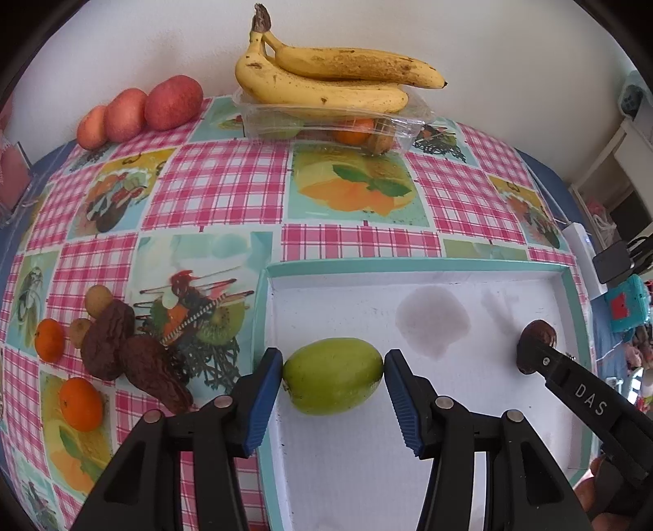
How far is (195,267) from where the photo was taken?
0.511 ft

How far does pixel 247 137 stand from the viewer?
213 millimetres

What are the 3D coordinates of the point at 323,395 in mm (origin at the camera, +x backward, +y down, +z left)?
(-103, 47, 3)

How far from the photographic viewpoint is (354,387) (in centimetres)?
10.6

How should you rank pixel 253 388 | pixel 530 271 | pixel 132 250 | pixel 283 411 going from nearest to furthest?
pixel 253 388 < pixel 283 411 < pixel 132 250 < pixel 530 271

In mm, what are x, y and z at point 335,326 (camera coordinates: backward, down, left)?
(-152, 24, -3)

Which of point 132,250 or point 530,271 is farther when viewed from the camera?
point 530,271

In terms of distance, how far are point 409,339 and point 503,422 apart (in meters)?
0.10

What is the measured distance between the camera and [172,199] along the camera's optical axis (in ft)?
0.56

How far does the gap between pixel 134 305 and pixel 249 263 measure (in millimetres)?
94

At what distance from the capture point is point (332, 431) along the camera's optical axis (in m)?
0.13

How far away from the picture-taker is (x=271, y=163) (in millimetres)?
199

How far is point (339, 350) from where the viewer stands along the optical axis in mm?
111

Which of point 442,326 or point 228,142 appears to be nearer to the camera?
point 442,326

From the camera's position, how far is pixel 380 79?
0.601 ft

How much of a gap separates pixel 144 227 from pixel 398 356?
0.21 meters

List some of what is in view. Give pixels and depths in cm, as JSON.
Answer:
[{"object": "brown fruit", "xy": [540, 335], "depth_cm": 13.1}, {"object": "shallow white tray", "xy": [408, 267], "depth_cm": 15.2}, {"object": "green fruit", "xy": [333, 375], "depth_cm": 10.5}]

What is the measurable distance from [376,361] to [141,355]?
4.92 inches
